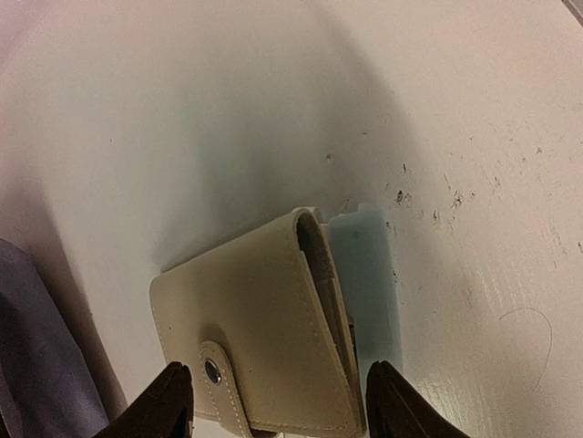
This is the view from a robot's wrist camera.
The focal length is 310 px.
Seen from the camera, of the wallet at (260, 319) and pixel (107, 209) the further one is pixel (107, 209).
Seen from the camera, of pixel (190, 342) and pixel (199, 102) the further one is pixel (199, 102).
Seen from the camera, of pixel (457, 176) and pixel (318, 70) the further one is pixel (318, 70).
